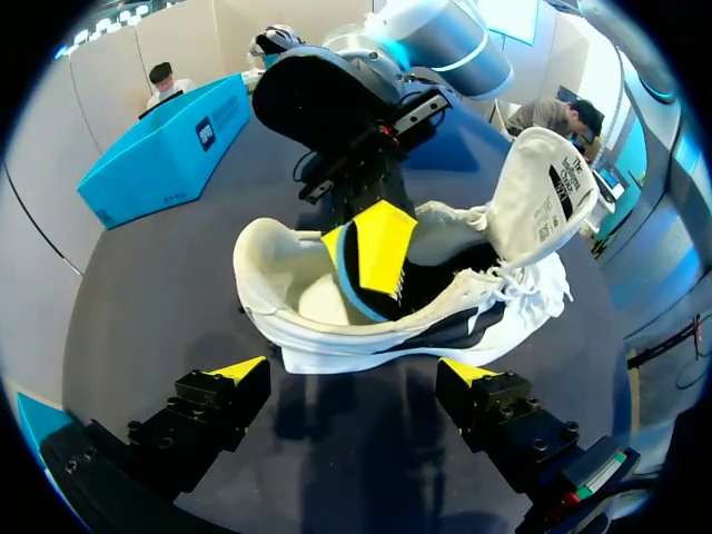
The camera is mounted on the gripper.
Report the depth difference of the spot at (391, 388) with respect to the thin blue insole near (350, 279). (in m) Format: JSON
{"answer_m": 0.055}
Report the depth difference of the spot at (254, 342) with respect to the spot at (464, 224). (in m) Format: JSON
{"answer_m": 0.059}
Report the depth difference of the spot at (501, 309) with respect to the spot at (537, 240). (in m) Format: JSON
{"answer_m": 0.045}
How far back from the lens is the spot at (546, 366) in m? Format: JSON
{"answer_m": 0.168}
